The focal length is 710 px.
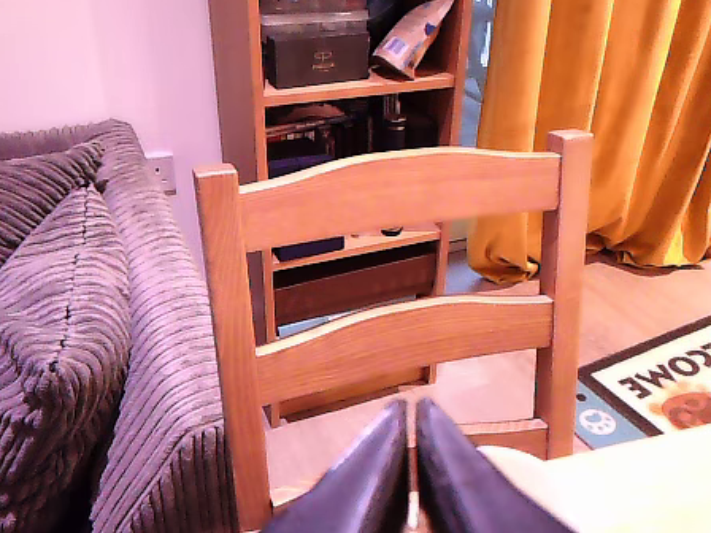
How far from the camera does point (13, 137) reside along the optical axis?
51.09 inches

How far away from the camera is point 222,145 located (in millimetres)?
1408

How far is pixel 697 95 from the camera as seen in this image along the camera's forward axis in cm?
171.6

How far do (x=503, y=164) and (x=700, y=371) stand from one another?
1.348 metres

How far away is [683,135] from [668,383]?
24.57 inches

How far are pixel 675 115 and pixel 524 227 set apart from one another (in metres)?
0.452

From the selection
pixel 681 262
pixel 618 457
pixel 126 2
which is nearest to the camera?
pixel 618 457

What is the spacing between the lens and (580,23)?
145.2 cm

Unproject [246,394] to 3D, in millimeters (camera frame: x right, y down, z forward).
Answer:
(-84, 99, 559)

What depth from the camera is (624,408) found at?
156.9cm

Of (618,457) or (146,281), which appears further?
(146,281)

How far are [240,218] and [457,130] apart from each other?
862 mm

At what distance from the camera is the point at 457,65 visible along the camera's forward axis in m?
1.238

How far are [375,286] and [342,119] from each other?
1.185 ft

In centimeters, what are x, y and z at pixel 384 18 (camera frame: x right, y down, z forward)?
(5.3, -44.6, 128.4)

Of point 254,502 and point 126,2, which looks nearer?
point 254,502

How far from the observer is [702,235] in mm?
1978

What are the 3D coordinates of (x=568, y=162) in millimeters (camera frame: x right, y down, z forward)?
(174, -85, 578)

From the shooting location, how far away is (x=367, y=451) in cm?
10.5

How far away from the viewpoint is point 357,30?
1.180 meters

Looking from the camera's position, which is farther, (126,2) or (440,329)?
(126,2)

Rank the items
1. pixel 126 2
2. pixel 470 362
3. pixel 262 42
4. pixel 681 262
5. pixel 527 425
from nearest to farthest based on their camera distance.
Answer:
pixel 527 425 → pixel 262 42 → pixel 126 2 → pixel 470 362 → pixel 681 262

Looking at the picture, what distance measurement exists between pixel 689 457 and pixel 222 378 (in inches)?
13.30
